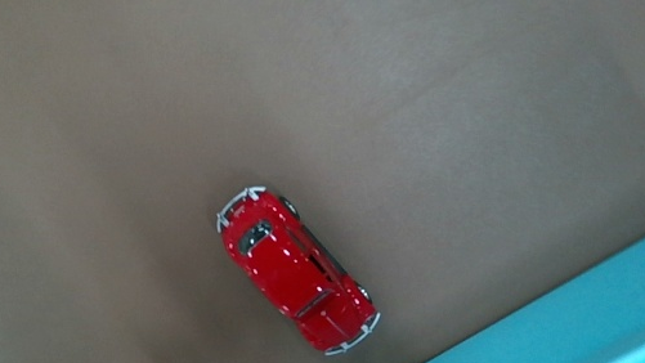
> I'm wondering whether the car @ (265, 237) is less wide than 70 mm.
yes
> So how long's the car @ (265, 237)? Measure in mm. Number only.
119
